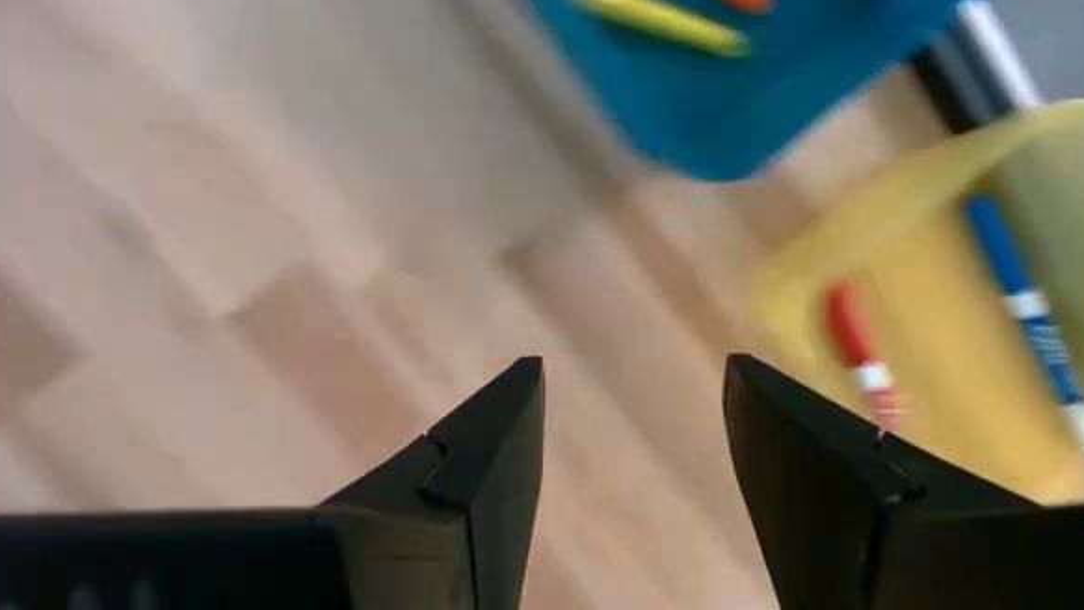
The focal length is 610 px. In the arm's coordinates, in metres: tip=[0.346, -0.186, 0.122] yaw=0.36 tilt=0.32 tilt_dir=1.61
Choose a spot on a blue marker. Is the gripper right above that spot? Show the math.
Blue marker: at (1025, 300)
Where the gripper would land: (574, 304)
Error right in the image: about 0.191 m
Error up in the image: about 0.001 m
Image right, in the arm's axes = (cos(yaw), sin(yaw)) = (cos(0.36), sin(0.36)) = (0.936, 0.352)
Image up, in the arm's axes = (-sin(yaw), cos(yaw)) = (-0.352, 0.936)
Move = error right * image right + error up * image up = 0.191 * (0.936, 0.352) + 0.001 * (-0.352, 0.936) = (0.178, 0.068) m
Goal = tip + move = (0.346, -0.186) + (0.178, 0.068) = (0.524, -0.118) m
Length of the move = sqrt(0.178^2 + 0.068^2) = 0.191 m
Lined up (within 0.02 m)? 0.191 >= 0.02, so no
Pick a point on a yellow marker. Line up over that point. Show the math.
Yellow marker: at (620, 4)
Where the gripper would land: (574, 304)
Error right in the image: about 0.015 m
Error up in the image: about 0.112 m
Image right, in the arm's axes = (cos(yaw), sin(yaw)) = (cos(0.36), sin(0.36)) = (0.936, 0.352)
Image up, in the arm's axes = (-sin(yaw), cos(yaw)) = (-0.352, 0.936)
Move = error right * image right + error up * image up = 0.015 * (0.936, 0.352) + 0.112 * (-0.352, 0.936) = (-0.025, 0.110) m
Goal = tip + move = (0.346, -0.186) + (-0.025, 0.110) = (0.321, -0.076) m
Length of the move = sqrt((-0.025)^2 + 0.110^2) = 0.113 m
Lined up before the move (within 0.02 m)? 0.113 >= 0.02, so no
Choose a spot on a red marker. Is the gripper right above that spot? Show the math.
Red marker: at (846, 328)
Where the gripper would land: (574, 304)
Error right in the image: about 0.114 m
Error up in the image: about -0.011 m
Image right, in the arm's axes = (cos(yaw), sin(yaw)) = (cos(0.36), sin(0.36)) = (0.936, 0.352)
Image up, in the arm's axes = (-sin(yaw), cos(yaw)) = (-0.352, 0.936)
Move = error right * image right + error up * image up = 0.114 * (0.936, 0.352) + (-0.011) * (-0.352, 0.936) = (0.111, 0.030) m
Goal = tip + move = (0.346, -0.186) + (0.111, 0.030) = (0.457, -0.156) m
Length of the move = sqrt(0.111^2 + 0.030^2) = 0.115 m
Lined up (within 0.02 m)? 0.115 >= 0.02, so no
